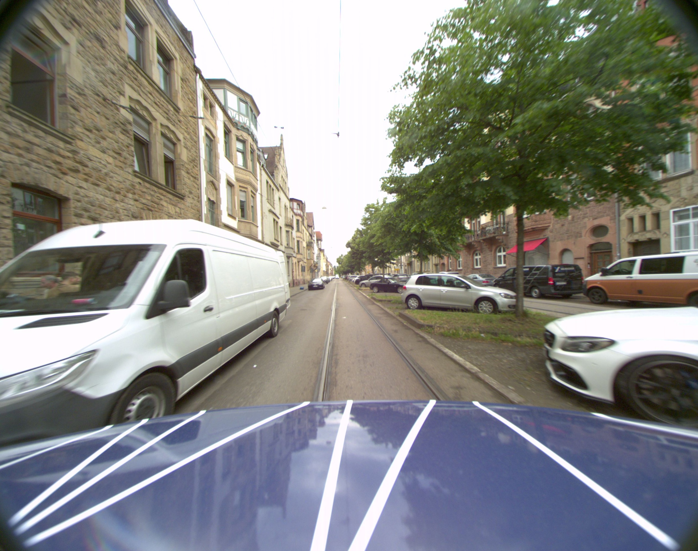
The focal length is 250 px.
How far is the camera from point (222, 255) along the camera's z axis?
4.26m

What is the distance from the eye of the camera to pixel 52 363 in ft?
5.76

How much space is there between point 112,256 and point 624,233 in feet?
66.3

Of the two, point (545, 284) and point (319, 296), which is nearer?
point (545, 284)

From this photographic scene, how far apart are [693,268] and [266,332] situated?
12.9 m

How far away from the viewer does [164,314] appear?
250 cm

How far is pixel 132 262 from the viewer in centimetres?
272

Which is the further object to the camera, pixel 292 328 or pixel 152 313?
pixel 292 328

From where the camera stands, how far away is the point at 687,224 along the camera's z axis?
10.7 metres

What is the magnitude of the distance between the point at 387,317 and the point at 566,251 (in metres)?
15.6

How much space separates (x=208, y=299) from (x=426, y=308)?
7.67m

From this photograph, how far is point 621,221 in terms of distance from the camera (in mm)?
13120

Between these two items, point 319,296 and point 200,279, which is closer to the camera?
point 200,279

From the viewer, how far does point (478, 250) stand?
1055 inches

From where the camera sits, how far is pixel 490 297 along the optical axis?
798cm

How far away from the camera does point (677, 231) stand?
1136cm

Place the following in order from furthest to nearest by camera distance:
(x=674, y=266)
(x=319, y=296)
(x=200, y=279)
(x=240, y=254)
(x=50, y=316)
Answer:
(x=319, y=296), (x=674, y=266), (x=240, y=254), (x=200, y=279), (x=50, y=316)

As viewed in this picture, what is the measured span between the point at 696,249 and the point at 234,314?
18.2 m

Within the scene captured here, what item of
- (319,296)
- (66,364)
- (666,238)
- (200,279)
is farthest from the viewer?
(319,296)

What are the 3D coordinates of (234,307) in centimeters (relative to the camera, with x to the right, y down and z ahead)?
(-202, 51, 428)

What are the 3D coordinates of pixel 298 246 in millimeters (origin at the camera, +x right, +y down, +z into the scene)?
(-9113, -5539, 43208)

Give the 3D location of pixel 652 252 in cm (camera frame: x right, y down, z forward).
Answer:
(1619, -136, 1314)

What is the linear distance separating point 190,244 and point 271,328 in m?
3.34
